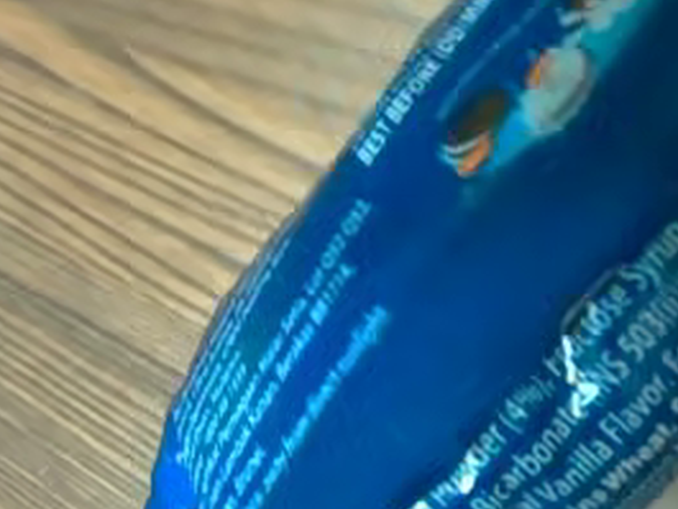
Q1. how far is the spot at pixel x=569, y=226 from the spot at pixel x=292, y=39 in real life
Roughly is fine.
A1. The distance is about 6 inches.

Q2. What's the camera depth reading for the spot at pixel x=362, y=72? Roughly is fine.
A2. Roughly 7 inches.

Q3. How far from the camera would you say the spot at pixel x=29, y=354 is? Roughly is fine.
A3. Roughly 9 inches.

Q4. What depth would a depth sensor at the camera report for the spot at pixel x=185, y=93? Roughly is fine.
A4. The camera is 8 inches from the spot at pixel x=185, y=93.

Q5. Give me the depth of the spot at pixel x=569, y=226. Roughly is fine.
A5. Estimated at 2 inches.

